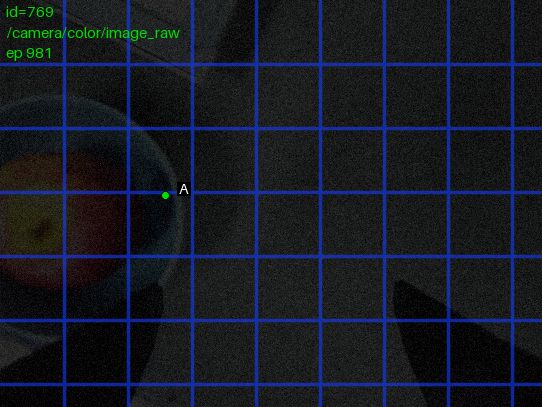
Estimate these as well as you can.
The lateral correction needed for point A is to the left.
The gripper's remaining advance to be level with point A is 11.4 cm.
